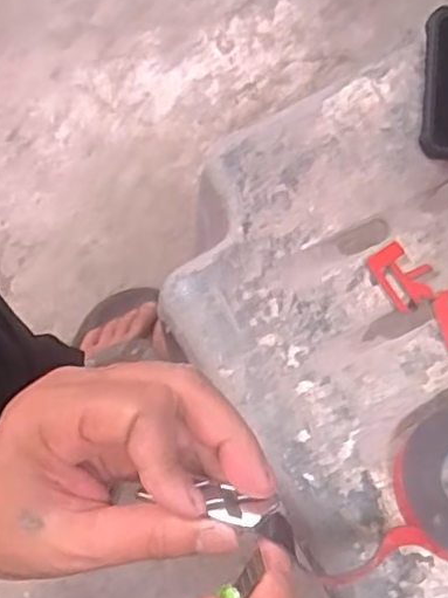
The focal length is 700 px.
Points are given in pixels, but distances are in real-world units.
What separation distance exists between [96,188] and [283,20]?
0.314 metres

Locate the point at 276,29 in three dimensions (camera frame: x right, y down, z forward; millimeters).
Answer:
(68, -322, 916)

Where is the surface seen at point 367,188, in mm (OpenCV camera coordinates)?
(83, -61, 407)

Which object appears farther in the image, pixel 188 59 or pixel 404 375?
pixel 188 59

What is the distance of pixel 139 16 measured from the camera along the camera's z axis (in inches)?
36.66

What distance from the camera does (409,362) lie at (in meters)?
0.380

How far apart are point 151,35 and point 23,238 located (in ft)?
0.972

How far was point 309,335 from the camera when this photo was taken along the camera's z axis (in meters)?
0.376

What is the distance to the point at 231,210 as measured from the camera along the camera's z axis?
15.57 inches

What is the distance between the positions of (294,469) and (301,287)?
0.099m

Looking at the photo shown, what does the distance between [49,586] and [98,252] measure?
368 mm

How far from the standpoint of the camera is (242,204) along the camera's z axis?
0.395 m

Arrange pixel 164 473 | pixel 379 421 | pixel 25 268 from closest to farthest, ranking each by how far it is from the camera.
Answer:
pixel 164 473, pixel 379 421, pixel 25 268

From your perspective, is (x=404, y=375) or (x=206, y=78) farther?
(x=206, y=78)

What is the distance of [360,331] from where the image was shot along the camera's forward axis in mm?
384

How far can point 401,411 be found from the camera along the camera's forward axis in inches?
14.53

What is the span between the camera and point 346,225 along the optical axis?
0.401m

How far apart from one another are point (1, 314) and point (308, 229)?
0.227 meters

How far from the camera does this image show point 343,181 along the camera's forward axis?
40.4cm

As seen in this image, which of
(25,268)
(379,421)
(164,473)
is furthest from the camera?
(25,268)

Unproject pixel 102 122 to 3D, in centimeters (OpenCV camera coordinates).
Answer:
(-14.0, -20.2, 88.9)

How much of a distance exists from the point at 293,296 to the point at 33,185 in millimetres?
553

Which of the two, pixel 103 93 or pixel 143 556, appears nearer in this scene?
pixel 143 556
